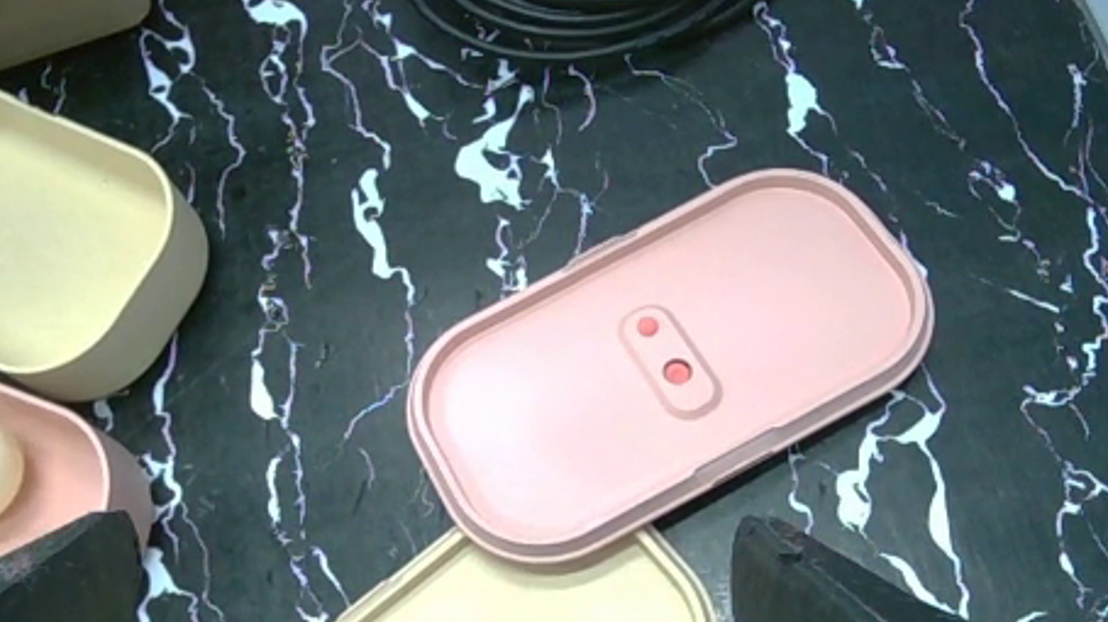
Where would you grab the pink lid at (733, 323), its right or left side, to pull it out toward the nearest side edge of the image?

right

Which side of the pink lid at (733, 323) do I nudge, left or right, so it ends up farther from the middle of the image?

left

